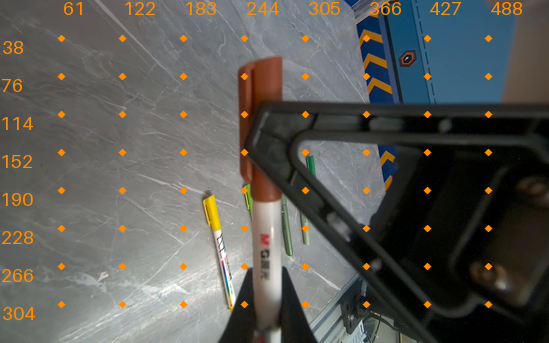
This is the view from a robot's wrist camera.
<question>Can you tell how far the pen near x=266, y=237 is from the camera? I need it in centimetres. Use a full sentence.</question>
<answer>Looking through the camera, the pen near x=266, y=237 is about 6.3 cm away.</answer>
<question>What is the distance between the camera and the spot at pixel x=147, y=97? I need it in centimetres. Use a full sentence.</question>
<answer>The scene depth at the spot at pixel x=147, y=97 is 21.6 cm.</answer>
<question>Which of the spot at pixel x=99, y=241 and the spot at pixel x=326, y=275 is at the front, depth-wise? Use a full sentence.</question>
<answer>Between the spot at pixel x=99, y=241 and the spot at pixel x=326, y=275, the one closer to the camera is the spot at pixel x=99, y=241.</answer>
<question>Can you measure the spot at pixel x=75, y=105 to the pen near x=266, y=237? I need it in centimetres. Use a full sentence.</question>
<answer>Measured point to point, the spot at pixel x=75, y=105 and the pen near x=266, y=237 are 22.3 cm apart.</answer>
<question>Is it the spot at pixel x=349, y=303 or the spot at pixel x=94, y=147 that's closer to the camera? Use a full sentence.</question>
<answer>In the comparison between the spot at pixel x=349, y=303 and the spot at pixel x=94, y=147, the closer to the camera is the spot at pixel x=94, y=147.</answer>
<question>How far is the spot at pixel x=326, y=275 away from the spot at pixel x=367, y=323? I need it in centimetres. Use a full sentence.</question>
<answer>In the real scene, the spot at pixel x=326, y=275 and the spot at pixel x=367, y=323 are separated by 20.5 cm, point to point.</answer>
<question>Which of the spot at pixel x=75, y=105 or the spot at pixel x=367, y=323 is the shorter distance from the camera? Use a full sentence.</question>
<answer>Comparing the spot at pixel x=75, y=105 and the spot at pixel x=367, y=323, the smaller distance from the camera belongs to the spot at pixel x=75, y=105.</answer>
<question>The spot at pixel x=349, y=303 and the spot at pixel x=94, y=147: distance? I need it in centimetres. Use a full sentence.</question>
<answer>Going straight from the spot at pixel x=349, y=303 to the spot at pixel x=94, y=147 covers 50.1 cm.</answer>
